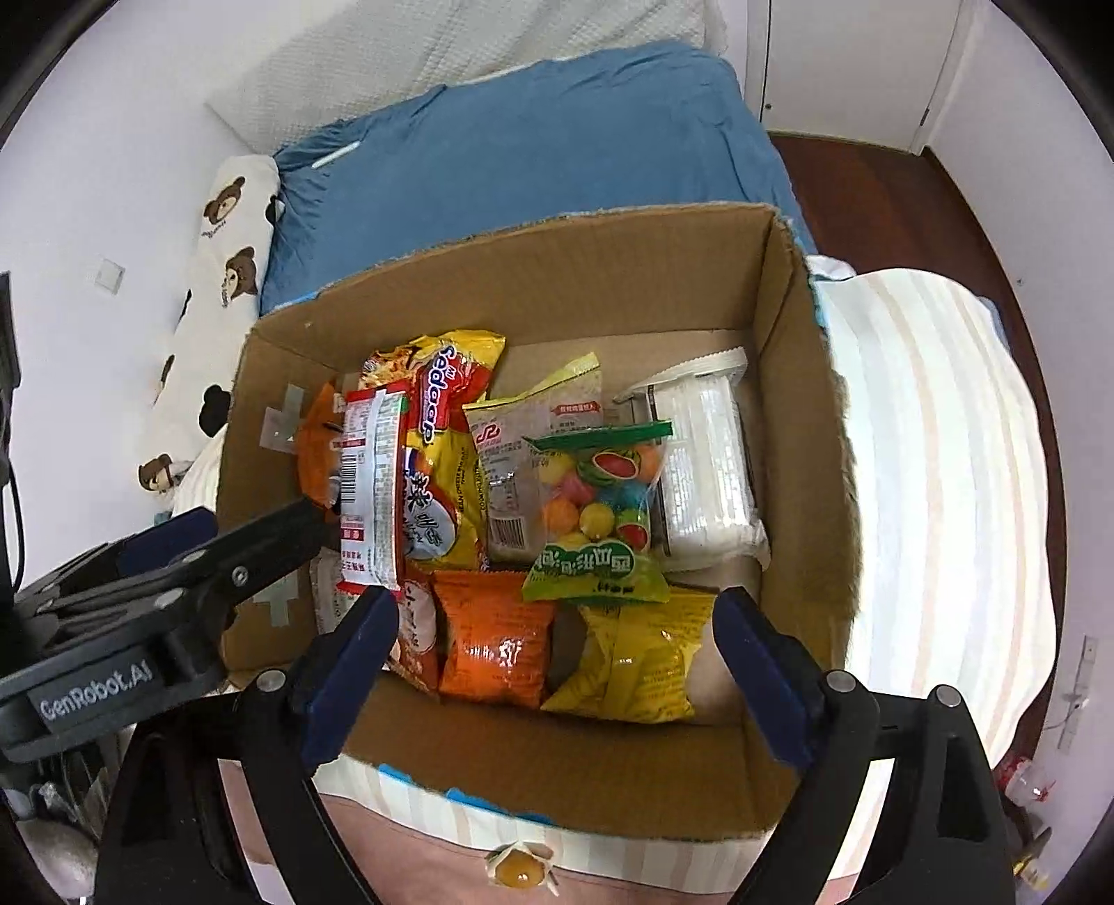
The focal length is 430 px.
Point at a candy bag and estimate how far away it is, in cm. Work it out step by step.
Location: (597, 475)
Endpoints: (595, 602), (598, 428)
Size in pixels = sqrt((598 - 595)^2 + (602 - 428)^2) = 174 px
Real size: about 8.4 cm
Depth = focal length * real size / size in pixels = 430 * 8.4 / 174 = 20.8 cm
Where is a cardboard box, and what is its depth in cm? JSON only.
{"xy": [647, 287], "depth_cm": 19.6}
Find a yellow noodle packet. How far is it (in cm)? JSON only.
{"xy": [640, 649], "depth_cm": 19.6}
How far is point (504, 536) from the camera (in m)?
0.23
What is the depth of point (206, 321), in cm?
77.8
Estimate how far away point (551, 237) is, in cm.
16.4
